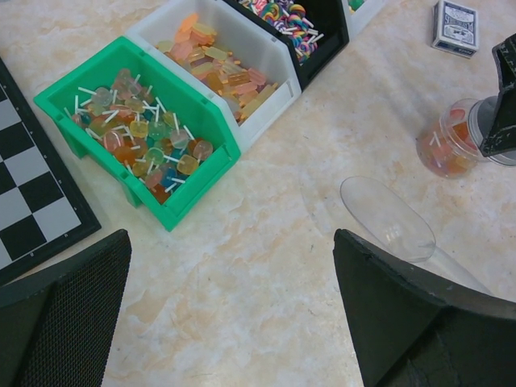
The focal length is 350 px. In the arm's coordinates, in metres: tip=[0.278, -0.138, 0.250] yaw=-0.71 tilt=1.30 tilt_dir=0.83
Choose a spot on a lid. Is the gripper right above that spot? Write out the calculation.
Lid: at (481, 117)
Spot straight below the gripper: (209, 306)
Error right in the picture ≈ 0.296 m
Error up in the picture ≈ 0.196 m
Picture right, in the arm's axes = (cos(yaw), sin(yaw)) = (cos(-0.71), sin(-0.71)) = (0.758, -0.652)
Picture up, in the arm's axes = (-sin(yaw), cos(yaw)) = (0.652, 0.758)
Move = error right · picture right + error up · picture up = 0.296 · (0.758, -0.652) + 0.196 · (0.652, 0.758) = (0.352, -0.044) m
New position = tip + move = (0.278, -0.138) + (0.352, -0.044) = (0.630, -0.182) m
Length of the move = √(0.352² + (-0.044)²) = 0.355 m
Lined up (within 0.02 m)? 0.355 ≥ 0.02, so no
